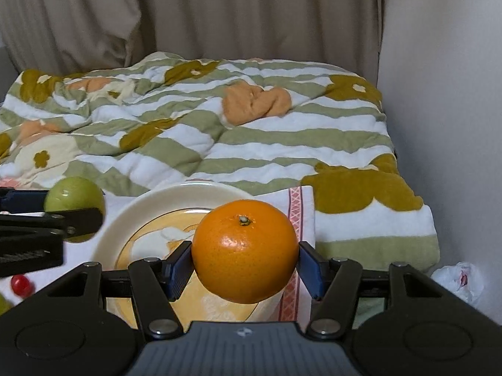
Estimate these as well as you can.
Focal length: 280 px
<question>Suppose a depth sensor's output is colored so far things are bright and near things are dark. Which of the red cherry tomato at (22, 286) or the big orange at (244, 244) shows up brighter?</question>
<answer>the red cherry tomato</answer>
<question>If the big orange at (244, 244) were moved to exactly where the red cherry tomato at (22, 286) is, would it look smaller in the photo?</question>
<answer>yes</answer>
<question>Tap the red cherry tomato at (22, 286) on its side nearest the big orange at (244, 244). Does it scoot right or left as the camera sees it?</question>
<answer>left</answer>
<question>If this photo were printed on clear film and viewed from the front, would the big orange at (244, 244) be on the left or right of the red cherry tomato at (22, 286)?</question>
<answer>right</answer>
